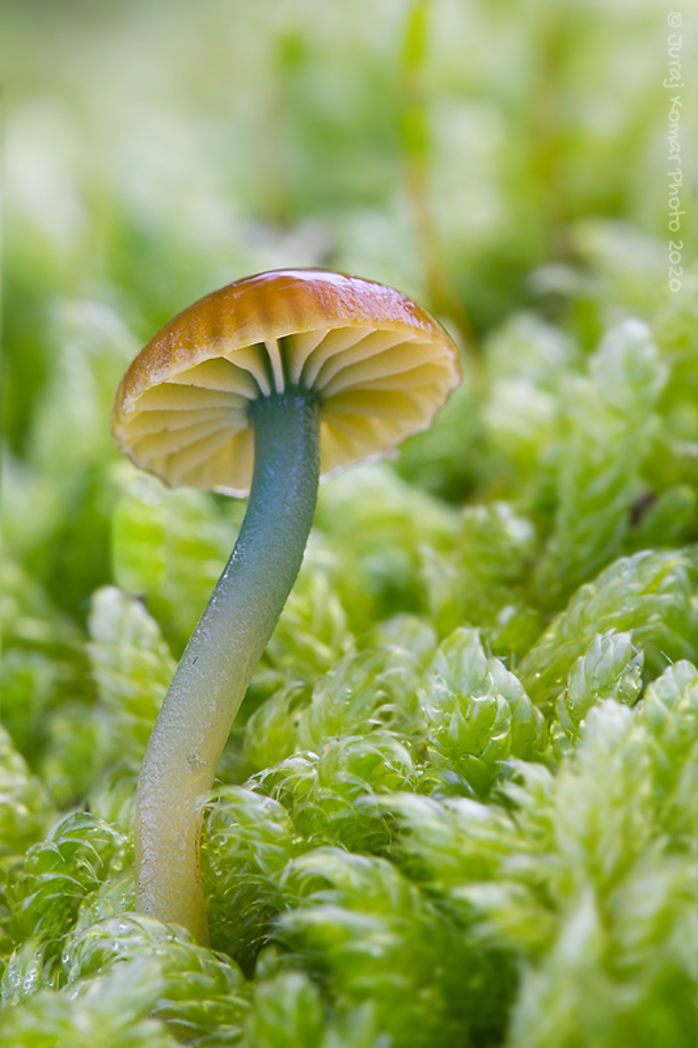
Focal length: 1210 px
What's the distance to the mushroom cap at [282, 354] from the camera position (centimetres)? roughly 6.8 cm
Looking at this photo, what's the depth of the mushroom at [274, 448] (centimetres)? roughly 7.0 cm
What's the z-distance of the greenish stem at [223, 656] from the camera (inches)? roughly 2.6 in
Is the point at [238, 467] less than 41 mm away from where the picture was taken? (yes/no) no
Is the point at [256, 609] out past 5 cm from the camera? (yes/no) yes
